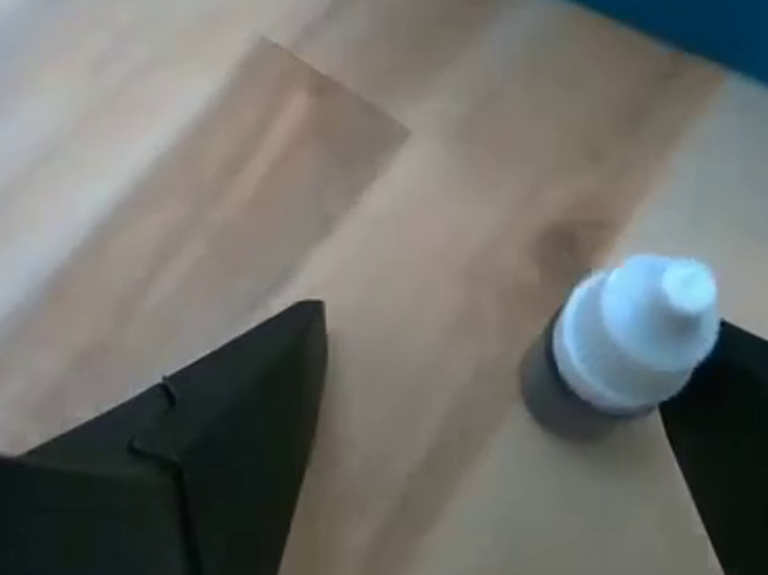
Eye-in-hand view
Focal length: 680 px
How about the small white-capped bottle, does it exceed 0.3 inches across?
yes
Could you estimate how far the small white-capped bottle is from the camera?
3.4 inches
